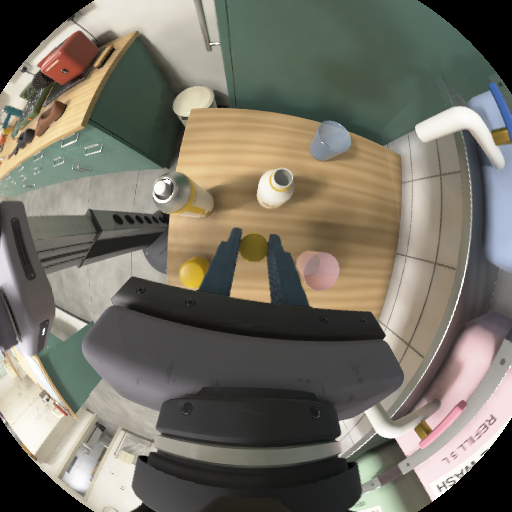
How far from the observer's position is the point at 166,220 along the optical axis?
1039 mm

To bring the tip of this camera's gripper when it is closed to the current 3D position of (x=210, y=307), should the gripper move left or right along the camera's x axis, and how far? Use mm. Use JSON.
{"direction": "left", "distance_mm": 17}

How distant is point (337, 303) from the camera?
41.0 centimetres

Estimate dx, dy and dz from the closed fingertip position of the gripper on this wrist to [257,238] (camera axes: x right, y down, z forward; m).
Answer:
(0.003, -0.001, -0.013)

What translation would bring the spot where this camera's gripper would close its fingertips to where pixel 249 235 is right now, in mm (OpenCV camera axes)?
(-5, -4, -14)

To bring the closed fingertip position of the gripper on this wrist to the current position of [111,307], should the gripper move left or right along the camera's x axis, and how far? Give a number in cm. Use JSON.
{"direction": "left", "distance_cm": 5.5}

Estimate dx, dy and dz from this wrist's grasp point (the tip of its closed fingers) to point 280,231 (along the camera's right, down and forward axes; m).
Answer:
(0.053, -0.033, 0.169)

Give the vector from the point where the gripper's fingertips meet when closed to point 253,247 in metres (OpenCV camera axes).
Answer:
(-0.001, 0.008, -0.012)

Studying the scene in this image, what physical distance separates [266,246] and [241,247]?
0.027 m

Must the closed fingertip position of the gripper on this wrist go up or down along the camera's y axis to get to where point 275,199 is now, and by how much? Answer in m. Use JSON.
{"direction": "up", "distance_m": 0.067}

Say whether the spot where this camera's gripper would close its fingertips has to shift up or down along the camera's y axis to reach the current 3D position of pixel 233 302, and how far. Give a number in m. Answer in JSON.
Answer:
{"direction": "down", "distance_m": 0.037}

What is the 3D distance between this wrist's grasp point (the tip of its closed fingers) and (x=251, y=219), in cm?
17.2

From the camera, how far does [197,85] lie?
0.749 m

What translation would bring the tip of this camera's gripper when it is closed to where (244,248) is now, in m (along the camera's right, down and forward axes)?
(-0.011, 0.010, -0.012)

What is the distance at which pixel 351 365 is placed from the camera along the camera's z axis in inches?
2.05

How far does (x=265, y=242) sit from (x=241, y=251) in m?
0.028

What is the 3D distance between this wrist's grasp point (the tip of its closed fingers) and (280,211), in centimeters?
18.6

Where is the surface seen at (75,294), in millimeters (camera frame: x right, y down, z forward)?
(-1957, 417, 1254)

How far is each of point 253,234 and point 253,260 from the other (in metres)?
0.028

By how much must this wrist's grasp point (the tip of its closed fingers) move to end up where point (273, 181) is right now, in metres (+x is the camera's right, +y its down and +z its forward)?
(0.024, -0.079, 0.014)
